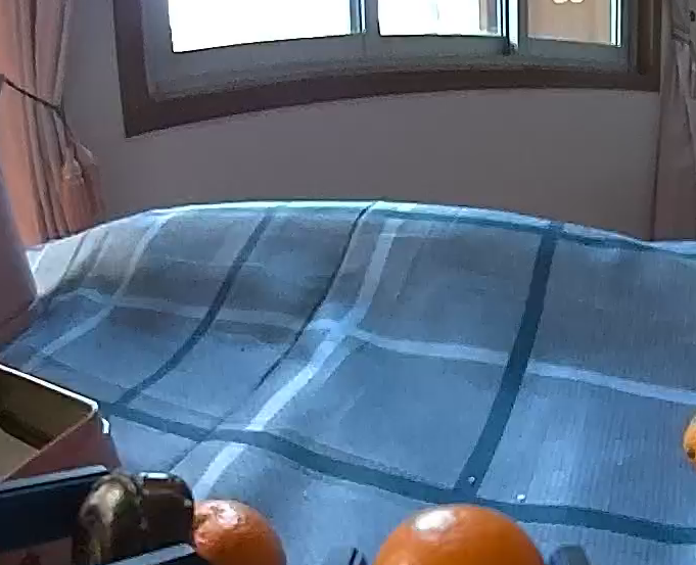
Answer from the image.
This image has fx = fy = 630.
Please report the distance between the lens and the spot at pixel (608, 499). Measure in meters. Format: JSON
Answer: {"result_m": 0.218}
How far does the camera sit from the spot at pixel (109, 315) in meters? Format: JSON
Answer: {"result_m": 0.449}
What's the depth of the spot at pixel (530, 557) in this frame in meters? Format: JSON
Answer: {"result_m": 0.099}
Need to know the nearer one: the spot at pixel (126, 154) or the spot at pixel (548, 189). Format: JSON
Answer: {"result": "spot at pixel (126, 154)"}
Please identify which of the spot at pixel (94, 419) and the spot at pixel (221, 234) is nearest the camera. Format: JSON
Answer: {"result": "spot at pixel (94, 419)"}
